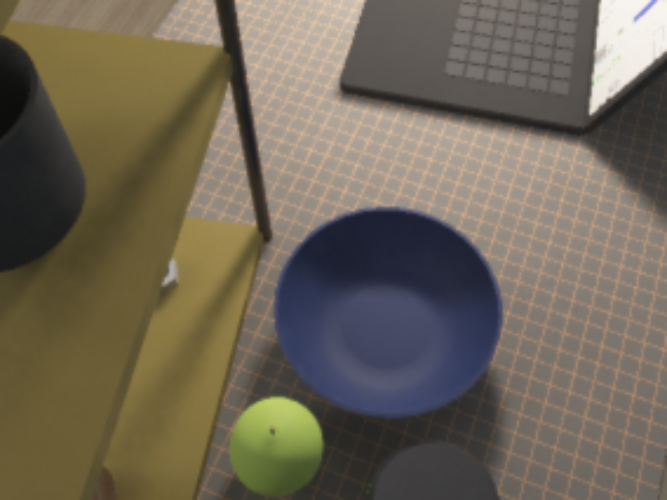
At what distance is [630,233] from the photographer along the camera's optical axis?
691 millimetres

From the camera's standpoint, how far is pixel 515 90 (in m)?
0.751

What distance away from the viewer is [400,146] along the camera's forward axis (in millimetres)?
738

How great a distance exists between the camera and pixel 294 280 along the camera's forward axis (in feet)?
2.115

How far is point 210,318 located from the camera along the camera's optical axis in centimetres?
64.8

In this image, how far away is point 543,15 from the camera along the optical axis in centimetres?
79.4

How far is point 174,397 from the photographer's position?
61.9 centimetres

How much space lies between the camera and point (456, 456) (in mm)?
575

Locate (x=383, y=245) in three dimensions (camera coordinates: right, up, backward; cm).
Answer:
(4.0, 0.5, -67.2)

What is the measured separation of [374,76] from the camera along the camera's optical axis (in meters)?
0.762
